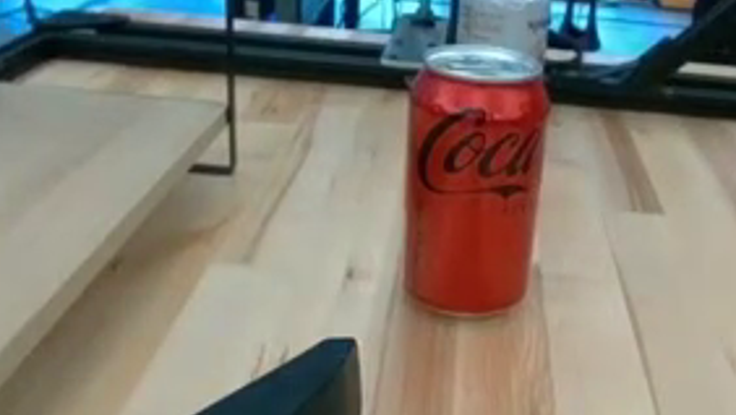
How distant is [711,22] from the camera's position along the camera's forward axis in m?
0.688

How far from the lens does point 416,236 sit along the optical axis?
1.331 feet

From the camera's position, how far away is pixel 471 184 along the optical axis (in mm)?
374

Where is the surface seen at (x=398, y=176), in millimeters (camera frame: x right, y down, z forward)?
(22, -21, 573)

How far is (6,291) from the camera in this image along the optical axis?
0.341 meters

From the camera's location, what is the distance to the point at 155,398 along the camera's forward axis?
35.5cm

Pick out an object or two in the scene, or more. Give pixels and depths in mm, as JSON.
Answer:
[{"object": "red cola can", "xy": [473, 178], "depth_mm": 373}]

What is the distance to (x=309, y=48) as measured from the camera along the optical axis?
80.0cm

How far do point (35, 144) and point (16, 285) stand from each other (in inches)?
5.99

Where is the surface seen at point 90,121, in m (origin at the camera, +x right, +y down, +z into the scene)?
(-0.154, -0.048, 0.512)

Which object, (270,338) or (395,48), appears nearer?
(270,338)

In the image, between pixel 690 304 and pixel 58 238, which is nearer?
pixel 58 238

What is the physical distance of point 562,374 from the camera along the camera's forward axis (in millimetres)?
371

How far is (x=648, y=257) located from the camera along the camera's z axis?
47.4cm

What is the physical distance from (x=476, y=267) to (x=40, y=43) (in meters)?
0.520

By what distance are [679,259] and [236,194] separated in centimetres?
27.1

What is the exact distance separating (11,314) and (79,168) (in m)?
0.140
